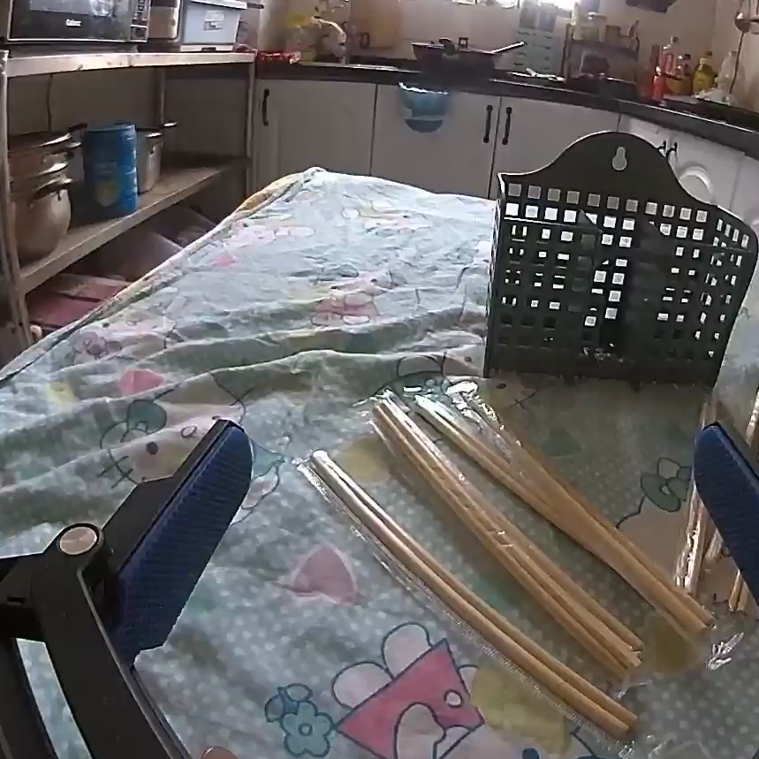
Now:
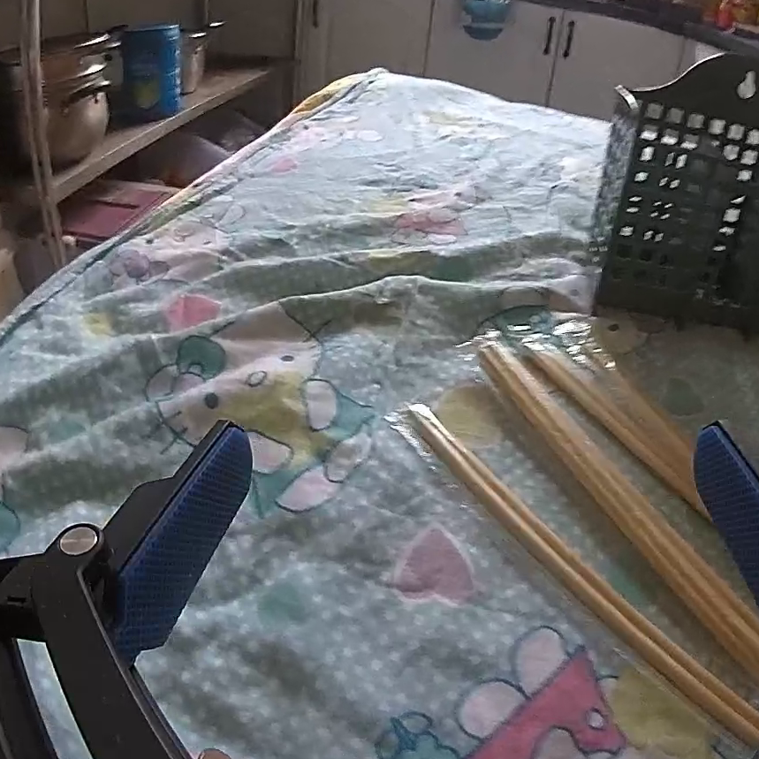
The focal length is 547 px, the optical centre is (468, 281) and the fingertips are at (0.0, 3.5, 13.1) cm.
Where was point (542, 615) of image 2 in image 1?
[411, 614]
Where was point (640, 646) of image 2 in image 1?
[501, 643]
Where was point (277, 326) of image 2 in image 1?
[209, 393]
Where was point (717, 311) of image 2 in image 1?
[603, 365]
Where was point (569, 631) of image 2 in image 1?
[434, 628]
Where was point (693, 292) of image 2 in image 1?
[577, 350]
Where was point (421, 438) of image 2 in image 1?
[320, 477]
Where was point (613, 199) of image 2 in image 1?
[495, 273]
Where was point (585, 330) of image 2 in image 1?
[474, 389]
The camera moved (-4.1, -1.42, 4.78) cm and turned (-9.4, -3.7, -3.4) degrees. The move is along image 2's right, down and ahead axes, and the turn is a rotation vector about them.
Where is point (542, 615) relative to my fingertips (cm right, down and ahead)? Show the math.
Same point in image 1: (411, 614)
Lens distortion: large, but it mostly cancels out here
Without the rotation = (411, 614) rotated by (9.4, 3.7, 3.4) degrees = (434, 497)
Shift in y = 497 - 615 = -118 px
Pixels from centre = 497 - 281 = 216 px
Depth = (focal length * move down - pixels from centre * move ahead) / shift = (547 * (-1.42) - 216 * 4.78) / (-118) = (-776.74 - 1032.48) / (-118) = -1809.22 / (-118) = 15.3 cm
Right of the camera ~ 2.4 cm
Down from the camera ~ 10.9 cm
Offset = (right, down, depth) - fingertips = (2.4, 10.9, 15.3) - (0.0, 3.5, 13.1) = (2.4, 7.4, 2.2) cm
Between the fingers? no
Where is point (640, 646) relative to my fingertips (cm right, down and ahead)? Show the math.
Same point in image 1: (501, 643)
Lens distortion: too large to triangulate
Depth ~ 14.5 cm
Right of the camera ~ 5.7 cm
Down from the camera ~ 12.1 cm
Offset = (right, down, depth) - fingertips = (5.7, 12.1, 14.5) - (0.0, 3.5, 13.1) = (5.7, 8.6, 1.4) cm
Between the fingers? no
